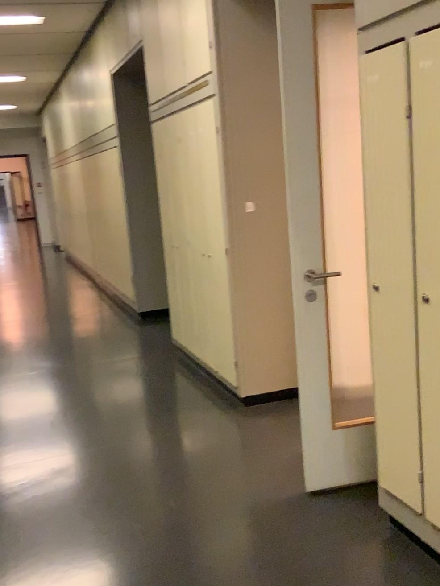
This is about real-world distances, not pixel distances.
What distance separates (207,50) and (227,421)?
2065mm

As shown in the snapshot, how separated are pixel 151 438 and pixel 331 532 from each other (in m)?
1.42

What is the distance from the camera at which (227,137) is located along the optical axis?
159 inches

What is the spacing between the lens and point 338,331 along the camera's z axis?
2.93 m

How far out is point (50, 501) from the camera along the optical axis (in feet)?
10.5

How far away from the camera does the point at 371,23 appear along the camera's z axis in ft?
7.76

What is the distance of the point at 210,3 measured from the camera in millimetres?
3837

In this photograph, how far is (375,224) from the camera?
8.15 ft

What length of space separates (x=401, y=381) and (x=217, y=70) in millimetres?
2217

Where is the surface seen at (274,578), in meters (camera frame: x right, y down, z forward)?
(0.19, 1.01, 2.48)

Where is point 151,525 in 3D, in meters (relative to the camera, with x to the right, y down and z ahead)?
(-0.29, 0.97, 2.93)

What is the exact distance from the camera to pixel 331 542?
2.69 meters

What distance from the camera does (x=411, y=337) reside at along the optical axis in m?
2.38

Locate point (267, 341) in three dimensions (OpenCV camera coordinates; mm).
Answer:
(291, 294, 4307)

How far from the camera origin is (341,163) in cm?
316

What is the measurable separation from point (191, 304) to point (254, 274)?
0.76 meters

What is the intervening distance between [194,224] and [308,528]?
7.25ft
